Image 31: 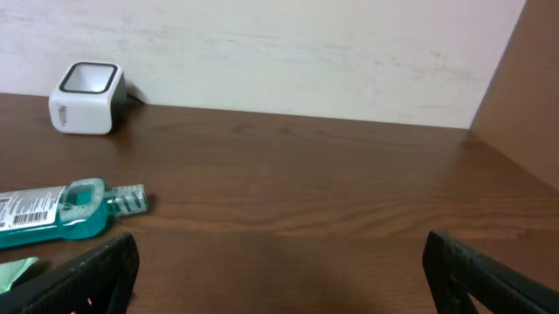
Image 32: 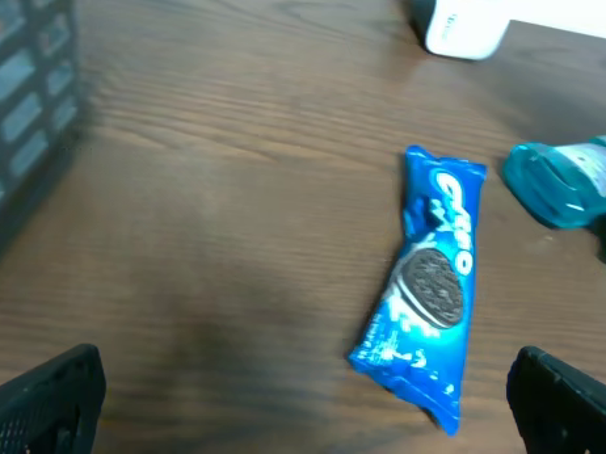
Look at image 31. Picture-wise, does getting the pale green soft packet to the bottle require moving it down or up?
up
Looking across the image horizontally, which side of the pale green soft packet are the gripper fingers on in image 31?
right
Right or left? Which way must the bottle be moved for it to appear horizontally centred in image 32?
left
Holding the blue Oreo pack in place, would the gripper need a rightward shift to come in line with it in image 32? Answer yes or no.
yes
